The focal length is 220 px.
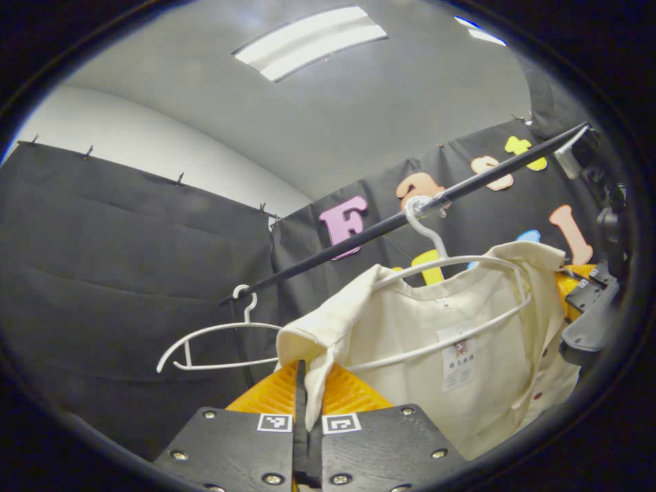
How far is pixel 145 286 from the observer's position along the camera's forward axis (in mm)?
619

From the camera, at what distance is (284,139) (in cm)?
212.6

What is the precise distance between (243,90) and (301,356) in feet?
7.634

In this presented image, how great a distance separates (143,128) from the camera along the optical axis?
108.5 cm

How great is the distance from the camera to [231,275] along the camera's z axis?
1.030 metres

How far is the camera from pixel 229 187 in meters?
1.740

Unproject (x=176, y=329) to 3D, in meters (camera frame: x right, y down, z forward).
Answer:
(-0.582, 0.376, 0.644)

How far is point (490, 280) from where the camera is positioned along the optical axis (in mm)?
230

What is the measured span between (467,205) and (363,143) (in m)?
1.825

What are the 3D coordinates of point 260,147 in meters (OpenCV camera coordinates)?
(-0.764, -1.299, 2.213)

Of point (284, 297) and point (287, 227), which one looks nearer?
point (284, 297)

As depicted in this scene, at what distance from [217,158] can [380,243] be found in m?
1.813

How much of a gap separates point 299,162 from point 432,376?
270.0 centimetres

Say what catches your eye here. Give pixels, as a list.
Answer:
- white hanger (438,244)
- cream shirt (404,401)

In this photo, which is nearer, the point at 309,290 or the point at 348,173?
the point at 309,290

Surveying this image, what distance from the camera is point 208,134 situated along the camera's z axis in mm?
1869

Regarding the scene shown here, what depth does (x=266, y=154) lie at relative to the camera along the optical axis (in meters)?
2.310

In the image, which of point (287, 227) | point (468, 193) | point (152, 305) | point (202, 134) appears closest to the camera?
point (468, 193)
